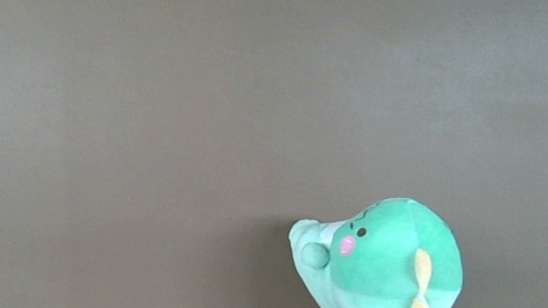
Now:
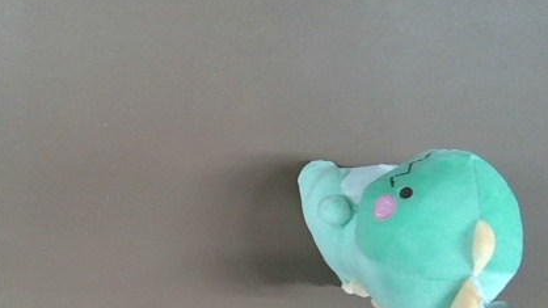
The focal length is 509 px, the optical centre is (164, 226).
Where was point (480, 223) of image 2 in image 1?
[419, 250]
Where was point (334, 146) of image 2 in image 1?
[317, 207]
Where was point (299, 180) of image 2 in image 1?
[290, 236]
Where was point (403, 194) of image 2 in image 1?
[359, 233]
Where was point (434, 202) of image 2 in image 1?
[382, 237]
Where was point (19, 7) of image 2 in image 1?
[59, 113]
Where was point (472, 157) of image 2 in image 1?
[410, 202]
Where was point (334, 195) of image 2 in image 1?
[313, 243]
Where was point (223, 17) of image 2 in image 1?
[217, 111]
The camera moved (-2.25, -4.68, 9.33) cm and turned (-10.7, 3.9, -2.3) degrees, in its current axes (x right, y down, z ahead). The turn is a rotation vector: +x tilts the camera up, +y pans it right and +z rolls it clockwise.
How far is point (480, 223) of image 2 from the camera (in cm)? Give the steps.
In image 1: (419, 250)
Lens distortion: small
Corrected for the turn = (419, 250) rotated by (10.7, -3.9, 2.3) degrees = (379, 165)
Shift in x = 379 − 480 = -101 px
Pixels from centre = 379 − 164 = 215 px
Depth = (focal length × move right − pixels from centre × move ahead) ÷ shift = (509 × (-2.25) − 215 × 9.33) ÷ (-101) = (-1145.25 − 2005.95) ÷ (-101) = -3151.2 ÷ (-101) = 31.2 cm
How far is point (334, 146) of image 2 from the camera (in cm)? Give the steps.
In image 1: (317, 207)
Lens distortion: small
Corrected for the turn = (317, 207) rotated by (10.7, -3.9, 2.3) degrees = (286, 117)
Shift in x = 286 − 334 = -48 px
Pixels from centre = 286 − 164 = 122 px
Depth = (focal length × move right − pixels from centre × move ahead) ÷ shift = (509 × (-2.25) − 122 × 9.33) ÷ (-48) = (-1145.25 − 1138.26) ÷ (-48) = -2283.51 ÷ (-48) = 47.6 cm
